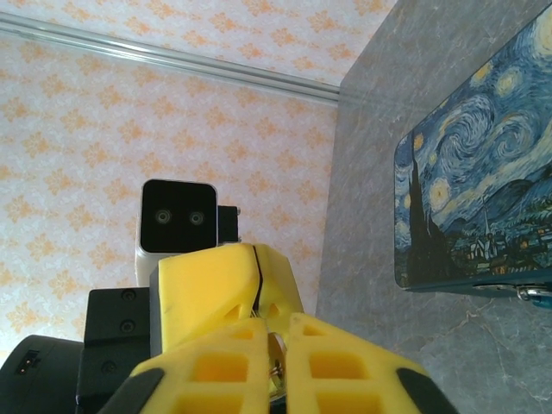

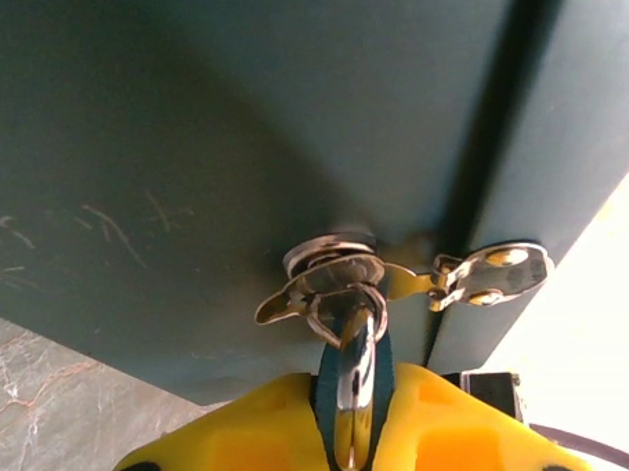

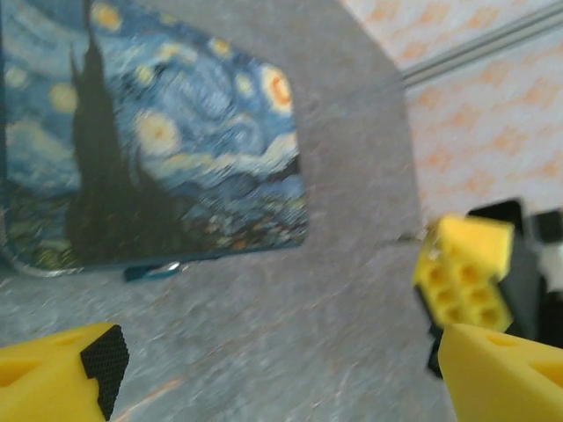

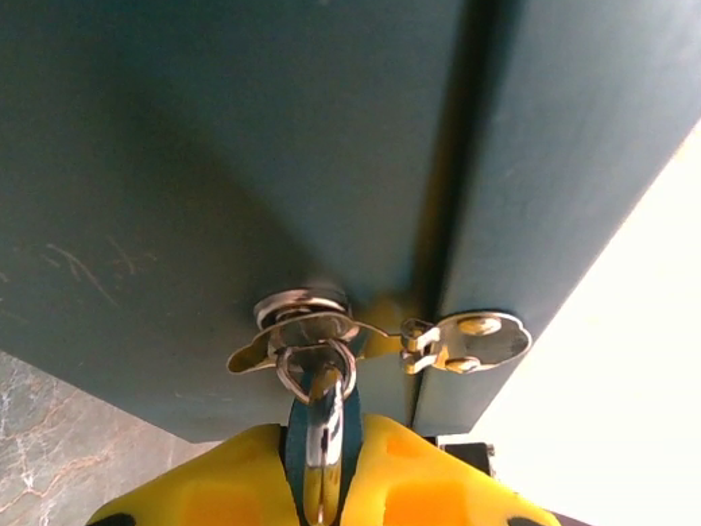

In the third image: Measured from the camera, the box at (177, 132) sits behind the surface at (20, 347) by 9.6 centimeters.
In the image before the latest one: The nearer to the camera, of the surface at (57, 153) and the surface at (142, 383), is the surface at (57, 153).
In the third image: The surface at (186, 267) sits 24.9 centimeters from the camera.
